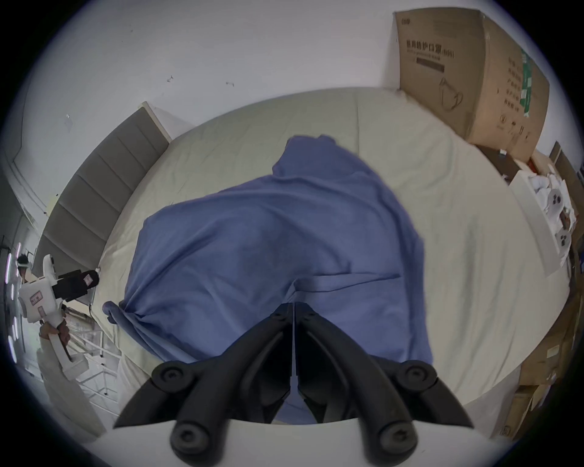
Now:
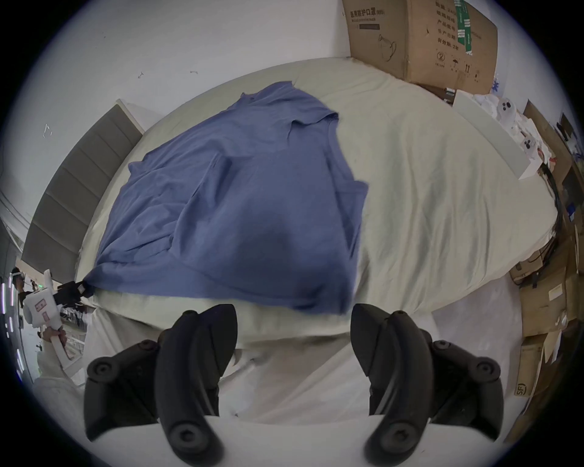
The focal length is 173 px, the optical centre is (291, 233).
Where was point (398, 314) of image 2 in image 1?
on the gripper
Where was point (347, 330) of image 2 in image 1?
hidden
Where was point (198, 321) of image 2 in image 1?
on the gripper
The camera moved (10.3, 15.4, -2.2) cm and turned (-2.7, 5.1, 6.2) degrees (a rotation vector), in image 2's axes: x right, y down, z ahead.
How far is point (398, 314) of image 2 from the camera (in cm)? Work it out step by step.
Match in image 1: it moves with the camera, so can't triangulate
Estimated depth ≈ 7.0 cm
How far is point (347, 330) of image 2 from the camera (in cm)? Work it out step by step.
Match in image 1: hidden, so can't triangulate
Estimated depth ≈ 13.7 cm
